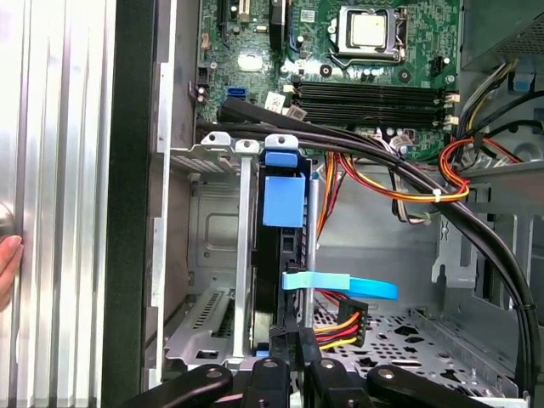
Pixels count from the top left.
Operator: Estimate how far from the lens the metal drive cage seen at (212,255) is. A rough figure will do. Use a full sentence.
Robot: The image puts the metal drive cage seen at (212,255) at a depth of 329 mm.
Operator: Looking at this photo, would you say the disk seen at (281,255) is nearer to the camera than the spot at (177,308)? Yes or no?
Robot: yes
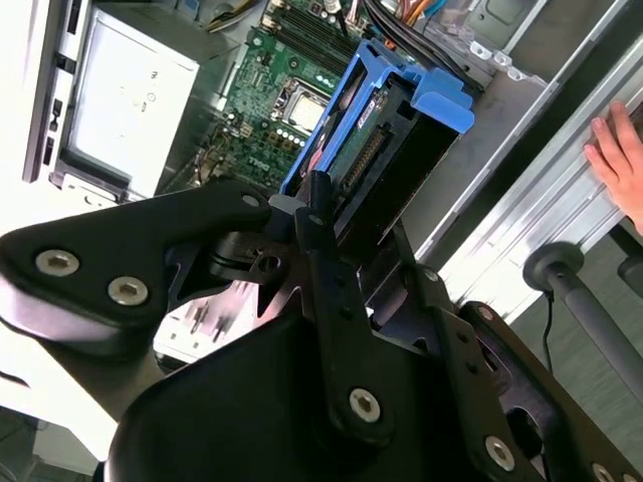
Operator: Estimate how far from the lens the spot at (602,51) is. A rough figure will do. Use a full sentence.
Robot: The image puts the spot at (602,51) at a depth of 268 mm.
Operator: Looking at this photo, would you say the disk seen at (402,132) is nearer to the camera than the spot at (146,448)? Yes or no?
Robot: no
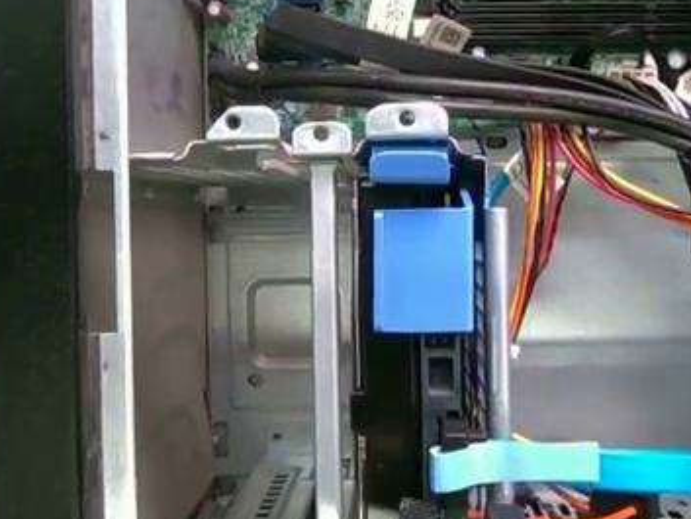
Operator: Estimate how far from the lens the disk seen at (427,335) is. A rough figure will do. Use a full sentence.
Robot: The image puts the disk seen at (427,335) at a depth of 166 mm.
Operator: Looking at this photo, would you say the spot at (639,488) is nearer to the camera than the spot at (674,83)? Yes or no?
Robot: yes
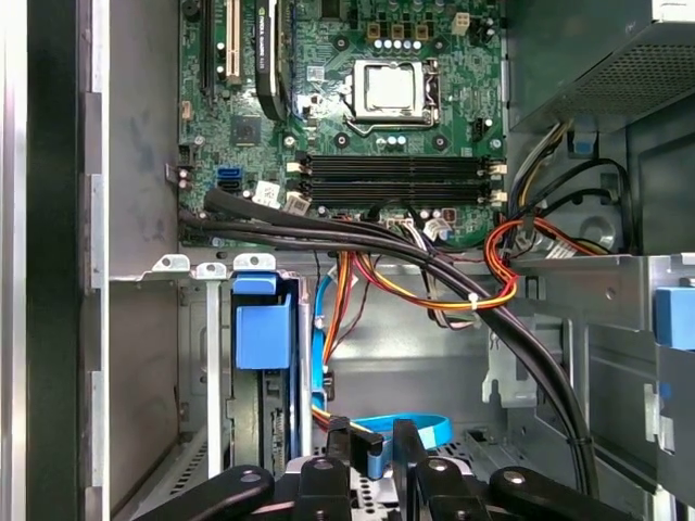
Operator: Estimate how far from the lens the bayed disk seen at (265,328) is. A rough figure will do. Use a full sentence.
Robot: The image puts the bayed disk seen at (265,328) at a depth of 177 mm.
